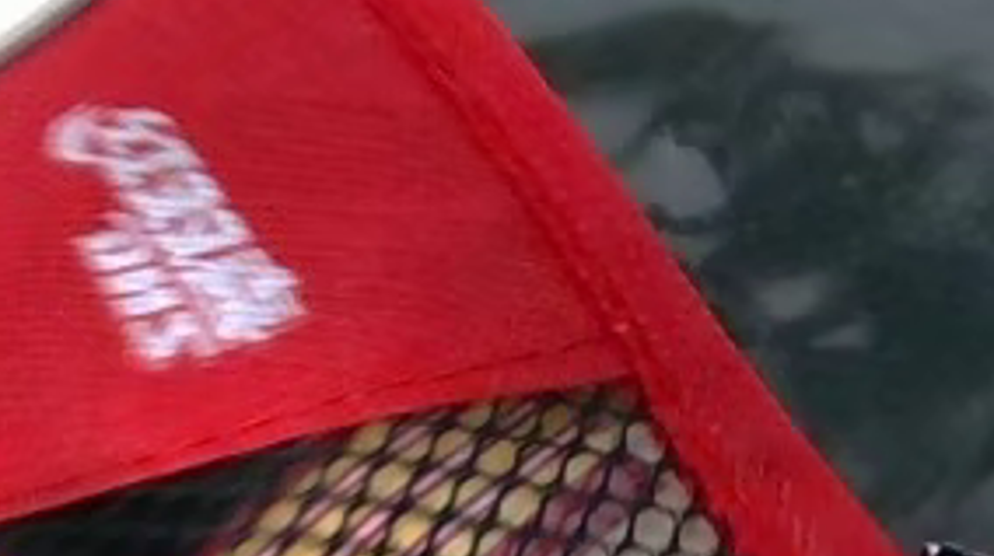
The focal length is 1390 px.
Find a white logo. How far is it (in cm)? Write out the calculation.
Pixel: (190, 288)
Opposite edges: (88, 269), (222, 194)
Apparent size = √((222 − 88)² + (269 − 194)²) = 154 px
True size ≈ 1.5 cm
Distance from the camera = focal length × true size / apparent size = 1390 × 1.5 / 154 = 13.5 cm
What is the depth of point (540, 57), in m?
0.154
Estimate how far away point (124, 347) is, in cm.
13.2
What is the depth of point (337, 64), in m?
0.146
